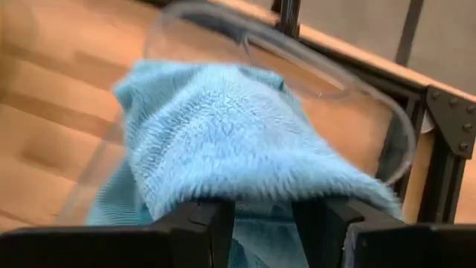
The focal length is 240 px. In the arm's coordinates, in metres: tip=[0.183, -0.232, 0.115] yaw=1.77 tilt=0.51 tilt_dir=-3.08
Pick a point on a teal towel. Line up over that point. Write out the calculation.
Teal towel: pixel (238, 141)
Going straight down, the gripper lands at: (265, 176)
Error right in the picture ≈ -0.013 m
Error up in the picture ≈ 0.013 m
Picture right, in the arm's axes = (cos(yaw), sin(yaw)) = (cos(1.77), sin(1.77)) = (-0.198, 0.980)
Picture up, in the arm's axes = (-sin(yaw), cos(yaw)) = (-0.980, -0.198)
Move = error right × picture right + error up × picture up = -0.013 × (-0.198, 0.980) + 0.013 × (-0.980, -0.198) = (-0.010, -0.015) m
New position = tip + move = (0.183, -0.232) + (-0.010, -0.015) = (0.173, -0.247) m
Length of the move = √((-0.010)² + (-0.015)²) = 0.018 m
Lined up already (within 0.02 m)? 0.018 < 0.02, so yes
